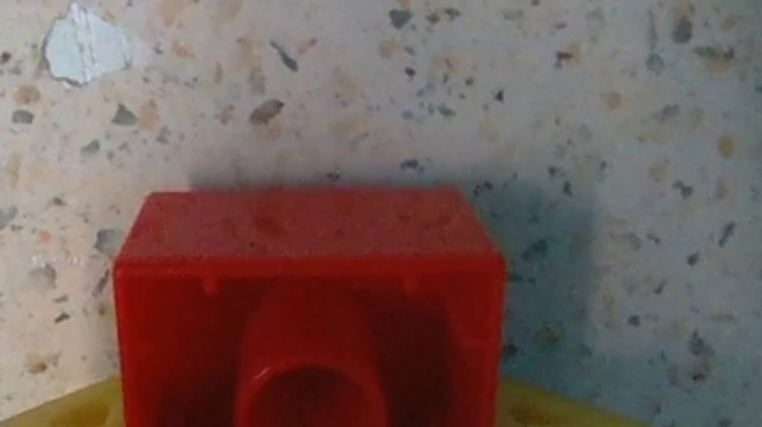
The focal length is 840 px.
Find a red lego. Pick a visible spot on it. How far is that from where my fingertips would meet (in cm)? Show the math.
Where the fingertips would meet: at (312, 421), depth ≈ 9.3 cm
Red lego: at (308, 331), depth ≈ 6.9 cm
Ahead = object depth - fingertip depth = 6.9 - 9.3 = -2.4 cm
Right of the fingertips ≈ -0.1 cm
Down from the fingertips ≈ -1.7 cm
Total distance = √(ahead² + right² + down²) = √((-2.4)² + (-0.1)² + (-1.7)²) = 2.9 cm
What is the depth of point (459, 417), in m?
0.07
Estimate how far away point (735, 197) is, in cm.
9.3
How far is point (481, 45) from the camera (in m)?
0.09
